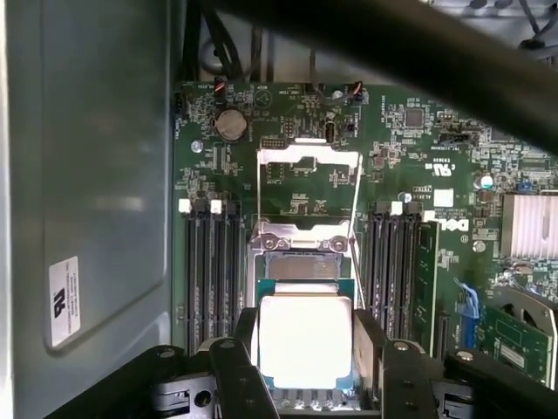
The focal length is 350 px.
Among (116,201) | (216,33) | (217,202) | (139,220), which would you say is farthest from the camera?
(216,33)

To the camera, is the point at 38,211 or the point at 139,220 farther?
the point at 139,220

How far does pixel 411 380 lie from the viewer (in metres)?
0.087

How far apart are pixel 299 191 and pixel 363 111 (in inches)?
2.70

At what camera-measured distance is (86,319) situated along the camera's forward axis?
141 mm

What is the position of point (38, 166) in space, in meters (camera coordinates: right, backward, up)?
(-0.074, -0.104, 0.014)

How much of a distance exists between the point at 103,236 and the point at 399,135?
0.618 feet

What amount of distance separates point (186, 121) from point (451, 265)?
0.206 metres

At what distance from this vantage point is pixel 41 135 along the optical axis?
0.104 meters

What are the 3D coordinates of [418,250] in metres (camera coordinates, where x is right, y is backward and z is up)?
(0.092, -0.226, -0.024)

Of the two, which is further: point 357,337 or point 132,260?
point 132,260

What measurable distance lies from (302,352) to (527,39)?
0.260 metres

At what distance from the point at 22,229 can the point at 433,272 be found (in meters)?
0.200

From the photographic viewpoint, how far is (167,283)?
0.234 metres

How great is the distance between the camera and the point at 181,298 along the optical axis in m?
0.238

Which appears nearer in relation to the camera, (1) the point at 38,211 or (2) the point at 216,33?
(1) the point at 38,211

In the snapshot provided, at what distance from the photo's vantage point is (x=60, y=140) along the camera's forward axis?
0.115m

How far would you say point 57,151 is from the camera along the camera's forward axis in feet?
0.374

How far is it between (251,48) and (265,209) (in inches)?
4.59

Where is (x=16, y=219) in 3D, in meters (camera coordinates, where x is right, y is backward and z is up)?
(-0.072, -0.092, -0.002)

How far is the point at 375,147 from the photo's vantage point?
0.232m

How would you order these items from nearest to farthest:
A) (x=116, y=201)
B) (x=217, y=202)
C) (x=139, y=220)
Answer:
(x=116, y=201) → (x=139, y=220) → (x=217, y=202)

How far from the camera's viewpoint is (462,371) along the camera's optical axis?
0.100 m
